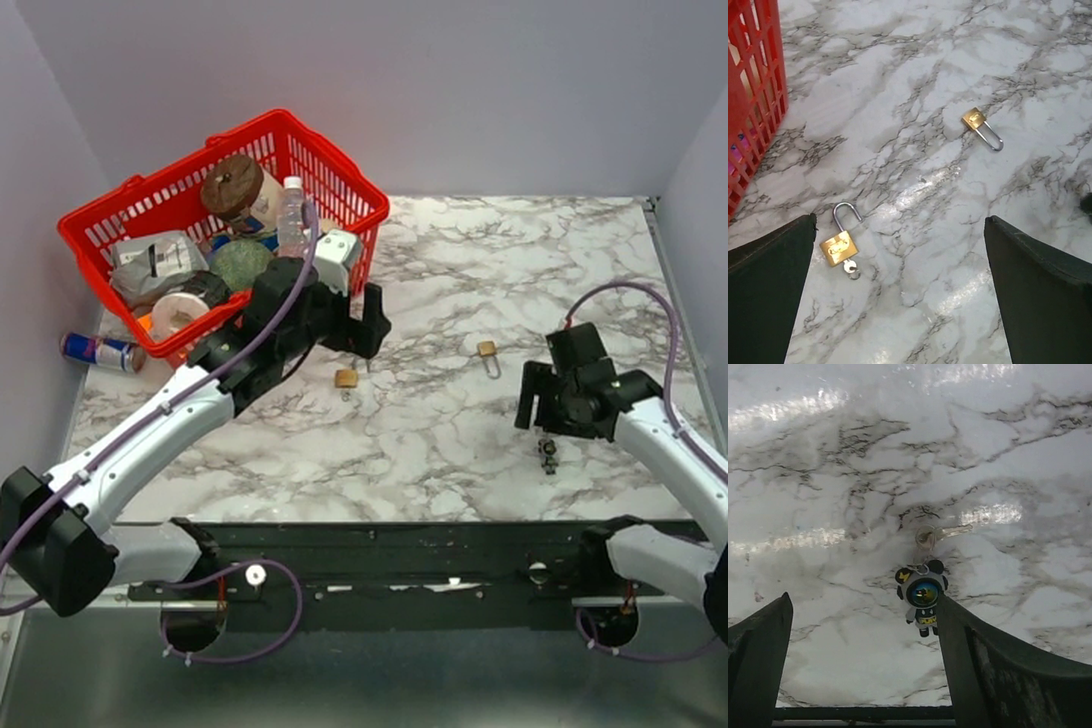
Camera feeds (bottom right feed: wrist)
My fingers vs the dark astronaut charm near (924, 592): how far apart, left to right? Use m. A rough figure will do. 0.03 m to the right
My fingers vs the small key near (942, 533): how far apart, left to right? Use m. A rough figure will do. 0.05 m to the right
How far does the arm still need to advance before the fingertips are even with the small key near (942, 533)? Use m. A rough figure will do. Roughly 0.06 m
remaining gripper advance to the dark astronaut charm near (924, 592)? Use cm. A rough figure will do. Roughly 3 cm
